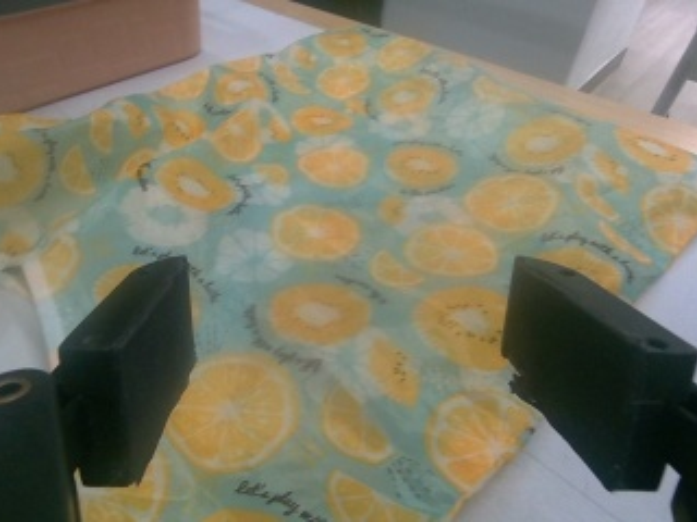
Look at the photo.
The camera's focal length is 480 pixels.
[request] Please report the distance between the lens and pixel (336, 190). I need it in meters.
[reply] about 0.298m
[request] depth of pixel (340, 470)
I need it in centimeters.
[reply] about 17.2cm
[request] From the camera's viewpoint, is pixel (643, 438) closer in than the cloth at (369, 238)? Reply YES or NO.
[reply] YES
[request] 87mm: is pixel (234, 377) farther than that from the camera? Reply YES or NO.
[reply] YES
